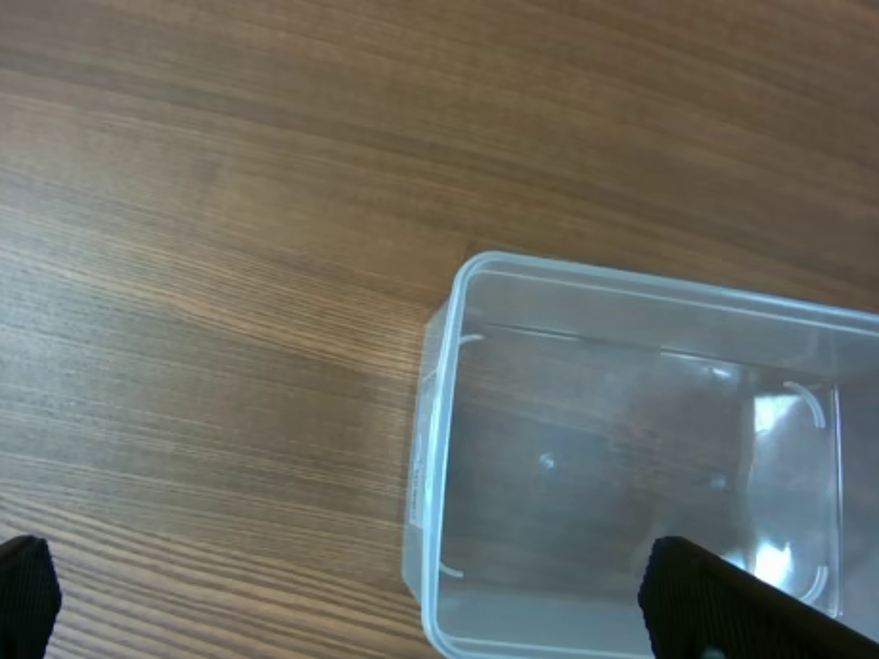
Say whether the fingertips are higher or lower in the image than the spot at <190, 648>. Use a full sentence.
The fingertips are higher in the image.

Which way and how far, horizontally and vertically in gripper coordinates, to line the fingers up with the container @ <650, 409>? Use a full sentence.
The sideways and vertical offset from the gripper's axis to the container @ <650, 409> is 189 mm right and 139 mm down.

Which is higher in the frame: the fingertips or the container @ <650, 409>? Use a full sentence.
The container @ <650, 409> is higher in the frame.

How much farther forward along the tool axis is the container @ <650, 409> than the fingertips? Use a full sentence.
The gripper's remaining advance to be level with the container @ <650, 409> is 269 mm.

